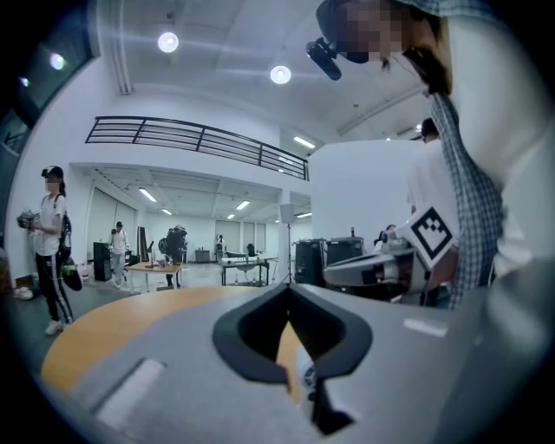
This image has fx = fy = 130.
[INFO] the spot at pixel <206, 217> depth estimate: 4.92 metres
[INFO] measured depth of the spot at pixel <215, 176>: 2.14 metres
[INFO] range to the spot at pixel <288, 197>: 2.84 metres
[INFO] the spot at pixel <266, 155> distance to camera: 2.86 metres
[INFO] the spot at pixel <311, 164> camera depth: 3.29 metres
[INFO] the spot at pixel <213, 248> camera distance: 4.88 metres
